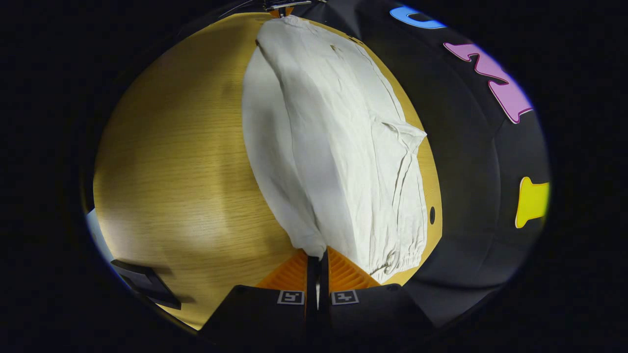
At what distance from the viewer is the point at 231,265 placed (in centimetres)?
10.2

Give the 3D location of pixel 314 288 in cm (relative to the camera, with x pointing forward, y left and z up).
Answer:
(7.1, 0.0, -7.1)

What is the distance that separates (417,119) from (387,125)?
0.346m

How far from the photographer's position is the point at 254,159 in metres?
0.129

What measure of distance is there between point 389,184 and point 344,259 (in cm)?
15.7

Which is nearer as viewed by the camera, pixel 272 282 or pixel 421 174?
pixel 272 282

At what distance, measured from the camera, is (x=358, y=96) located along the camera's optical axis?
0.220 metres

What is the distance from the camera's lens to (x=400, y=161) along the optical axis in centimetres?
24.4

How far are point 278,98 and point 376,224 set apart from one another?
201 mm

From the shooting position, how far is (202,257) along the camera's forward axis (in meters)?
0.091

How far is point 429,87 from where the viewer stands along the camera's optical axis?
0.345 meters

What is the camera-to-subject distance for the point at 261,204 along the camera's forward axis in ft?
0.422

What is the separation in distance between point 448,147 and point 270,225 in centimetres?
56.9

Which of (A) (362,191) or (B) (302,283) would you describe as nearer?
(B) (302,283)

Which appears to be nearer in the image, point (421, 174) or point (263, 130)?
point (263, 130)

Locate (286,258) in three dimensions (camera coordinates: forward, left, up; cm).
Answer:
(13.1, 2.7, -8.3)

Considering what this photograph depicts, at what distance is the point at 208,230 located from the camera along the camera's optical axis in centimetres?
10.0

